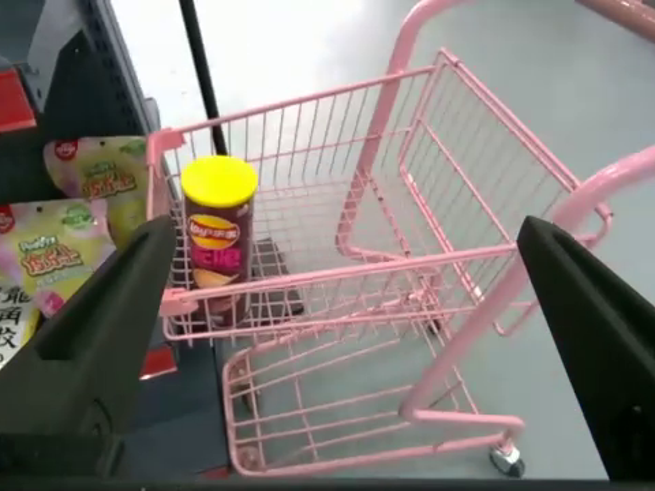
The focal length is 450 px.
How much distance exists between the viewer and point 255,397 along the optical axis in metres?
1.105

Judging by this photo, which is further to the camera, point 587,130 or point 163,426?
point 587,130

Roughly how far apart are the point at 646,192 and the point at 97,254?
1912mm

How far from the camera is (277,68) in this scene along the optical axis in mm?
2131

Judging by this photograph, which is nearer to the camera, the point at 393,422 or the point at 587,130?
the point at 393,422

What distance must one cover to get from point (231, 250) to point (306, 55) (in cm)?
202.0

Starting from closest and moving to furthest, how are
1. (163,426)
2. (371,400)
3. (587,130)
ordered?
(163,426) < (371,400) < (587,130)

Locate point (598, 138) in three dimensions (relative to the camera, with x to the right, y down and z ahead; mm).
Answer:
(1206, -478, 2046)

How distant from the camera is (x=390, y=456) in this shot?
0.954m

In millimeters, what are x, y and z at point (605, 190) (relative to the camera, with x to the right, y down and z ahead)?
(237, -47, 392)

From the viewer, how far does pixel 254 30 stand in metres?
2.355

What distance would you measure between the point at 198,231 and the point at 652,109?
8.229ft

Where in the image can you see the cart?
(423, 162)

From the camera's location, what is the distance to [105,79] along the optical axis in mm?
619

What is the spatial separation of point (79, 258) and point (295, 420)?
2.296 ft

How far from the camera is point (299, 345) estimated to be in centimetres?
122.0

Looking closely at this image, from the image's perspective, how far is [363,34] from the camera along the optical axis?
2.387m

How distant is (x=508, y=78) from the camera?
2.361 m
